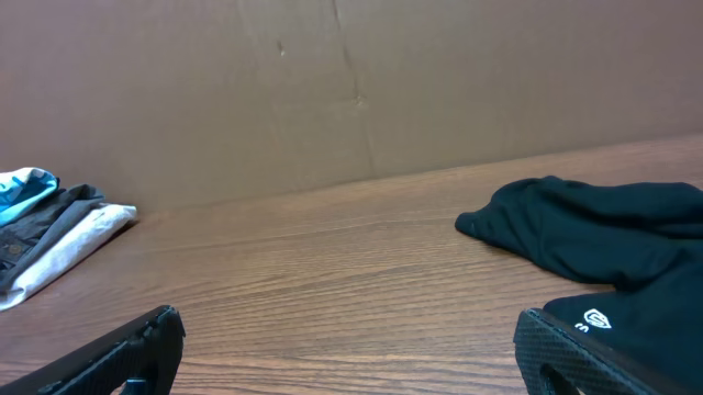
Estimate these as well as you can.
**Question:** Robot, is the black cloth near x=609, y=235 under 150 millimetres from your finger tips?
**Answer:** no

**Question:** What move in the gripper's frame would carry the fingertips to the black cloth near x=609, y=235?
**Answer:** 254 millimetres to the right / 107 millimetres down / 229 millimetres forward

